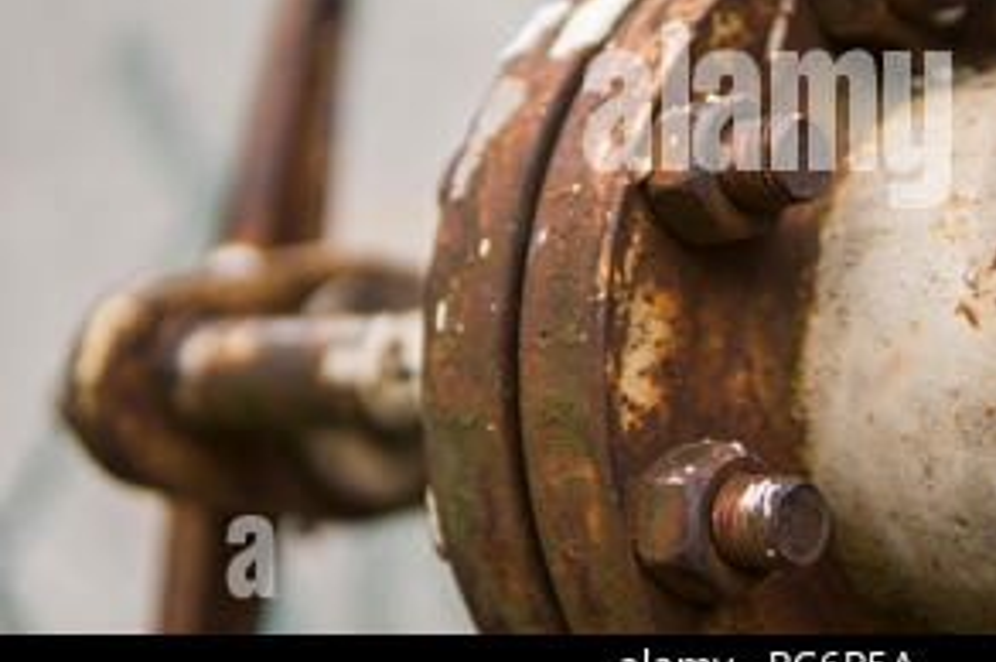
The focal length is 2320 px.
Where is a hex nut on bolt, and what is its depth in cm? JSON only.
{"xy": [724, 520], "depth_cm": 46.7}
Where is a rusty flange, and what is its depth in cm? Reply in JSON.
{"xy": [629, 291], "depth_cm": 47.6}
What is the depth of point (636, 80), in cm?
49.1
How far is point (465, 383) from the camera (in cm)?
49.0
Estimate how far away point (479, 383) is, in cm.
48.7
